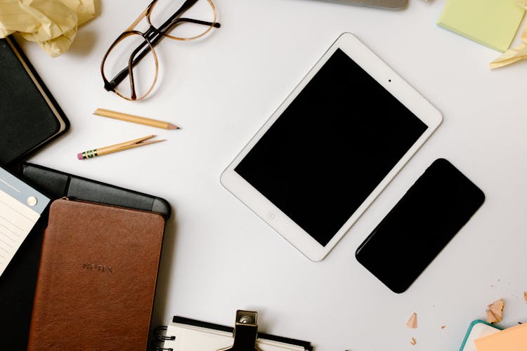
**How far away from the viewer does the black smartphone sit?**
60.7cm

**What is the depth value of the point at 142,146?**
60.7cm

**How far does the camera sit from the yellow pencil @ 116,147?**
60.2cm

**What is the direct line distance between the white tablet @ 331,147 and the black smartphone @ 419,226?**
12.4cm

